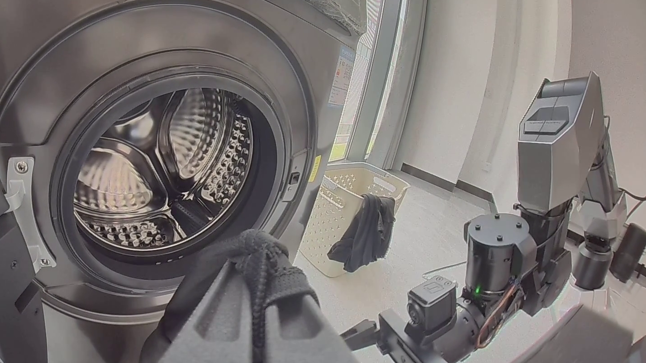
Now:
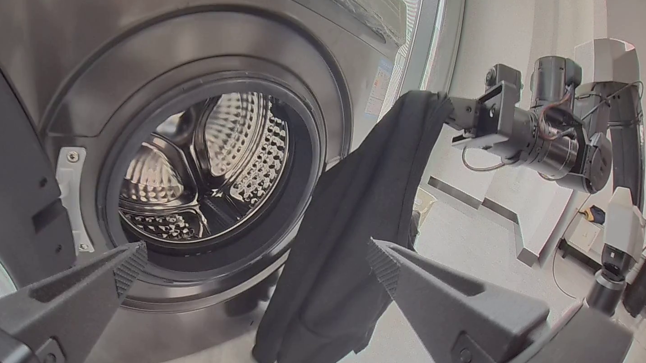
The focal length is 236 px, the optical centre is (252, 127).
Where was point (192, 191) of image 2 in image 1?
[162, 196]
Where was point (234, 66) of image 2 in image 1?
[183, 61]
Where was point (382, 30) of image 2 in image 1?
[341, 18]
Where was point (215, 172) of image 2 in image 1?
[183, 175]
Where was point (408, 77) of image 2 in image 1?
[375, 68]
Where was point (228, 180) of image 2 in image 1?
[198, 182]
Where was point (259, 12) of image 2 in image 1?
[208, 3]
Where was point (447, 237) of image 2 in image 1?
[424, 220]
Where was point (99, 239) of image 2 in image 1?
[60, 252]
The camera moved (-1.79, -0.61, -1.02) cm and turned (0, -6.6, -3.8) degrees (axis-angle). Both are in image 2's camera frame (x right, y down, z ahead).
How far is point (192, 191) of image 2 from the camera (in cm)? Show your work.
Same point in image 1: (162, 196)
Lens distortion: small
Without the rotation = (162, 196) rotated by (0, 6.6, 3.8) degrees = (188, 188)
Disparity in x = 188 − 192 = -4 px, too small to triangulate
Estimated depth ≈ 61.2 cm
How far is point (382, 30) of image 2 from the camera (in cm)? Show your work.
Same point in image 1: (341, 18)
Lens distortion: too large to triangulate
Estimated depth ≈ 33.6 cm
